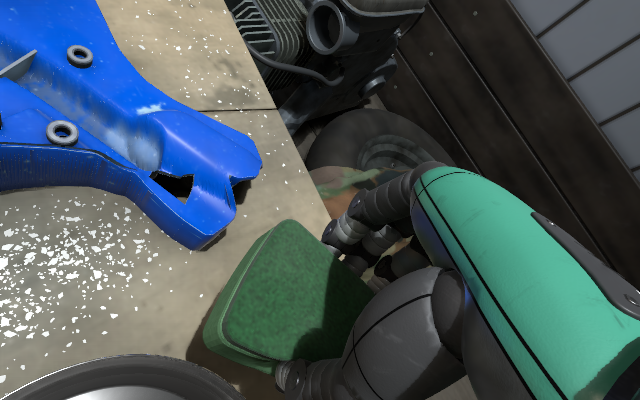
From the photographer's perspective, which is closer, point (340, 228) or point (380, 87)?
point (340, 228)

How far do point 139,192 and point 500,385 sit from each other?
0.694 ft

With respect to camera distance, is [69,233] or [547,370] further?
[69,233]

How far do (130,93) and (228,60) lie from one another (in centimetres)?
12.2

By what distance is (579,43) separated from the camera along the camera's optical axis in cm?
66.0

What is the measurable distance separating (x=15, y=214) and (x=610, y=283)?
0.833 ft

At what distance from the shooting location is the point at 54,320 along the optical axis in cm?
19.1

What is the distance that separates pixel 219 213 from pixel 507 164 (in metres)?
0.73

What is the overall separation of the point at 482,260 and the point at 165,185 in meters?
0.22

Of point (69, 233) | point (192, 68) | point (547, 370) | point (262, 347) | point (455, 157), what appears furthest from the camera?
point (455, 157)

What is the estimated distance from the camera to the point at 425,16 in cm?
80.0

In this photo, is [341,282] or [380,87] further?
[380,87]

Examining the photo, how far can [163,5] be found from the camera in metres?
0.32

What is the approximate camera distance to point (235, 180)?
0.780 ft

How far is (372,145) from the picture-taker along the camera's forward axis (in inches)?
28.68

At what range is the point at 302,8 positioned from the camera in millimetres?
538

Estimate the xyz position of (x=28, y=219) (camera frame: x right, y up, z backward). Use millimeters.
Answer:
(-157, -10, -203)

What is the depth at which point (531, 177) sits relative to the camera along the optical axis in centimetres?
77.2

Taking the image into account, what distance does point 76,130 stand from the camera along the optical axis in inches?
7.66

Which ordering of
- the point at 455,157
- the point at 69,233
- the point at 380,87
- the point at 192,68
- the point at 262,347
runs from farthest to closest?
1. the point at 455,157
2. the point at 380,87
3. the point at 192,68
4. the point at 69,233
5. the point at 262,347

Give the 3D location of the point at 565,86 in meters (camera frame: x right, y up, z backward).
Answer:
(0.442, 0.205, -0.680)

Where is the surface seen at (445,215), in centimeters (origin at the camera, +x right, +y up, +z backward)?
(3.6, -0.4, -10.9)

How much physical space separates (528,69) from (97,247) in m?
0.77
